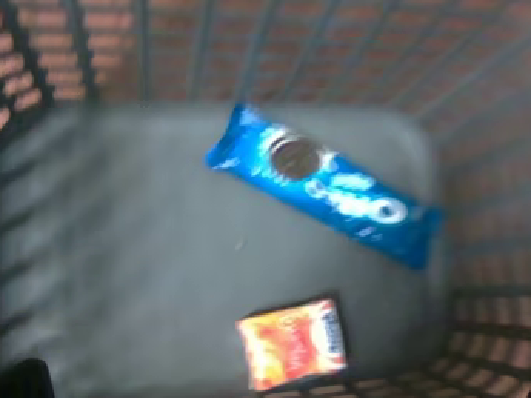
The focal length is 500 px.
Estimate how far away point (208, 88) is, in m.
0.377
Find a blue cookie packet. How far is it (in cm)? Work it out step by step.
Location: (270, 155)
Endpoints: (225, 134), (431, 237)
Apparent span = sqrt((431 - 225)**2 + (237 - 134)**2) = 230 px
True span ~ 19.4 cm
Depth = focal length * true span / apparent span = 500 * 19.4 / 230 = 42.2 cm
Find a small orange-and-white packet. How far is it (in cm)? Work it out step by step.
Location: (293, 335)
Endpoints: (246, 355), (340, 331)
Apparent span = sqrt((340 - 246)**2 + (355 - 331)**2) = 97 px
True span ~ 7.3 cm
Depth = focal length * true span / apparent span = 500 * 7.3 / 97 = 37.6 cm
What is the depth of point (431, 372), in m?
0.394
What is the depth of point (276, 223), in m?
0.409
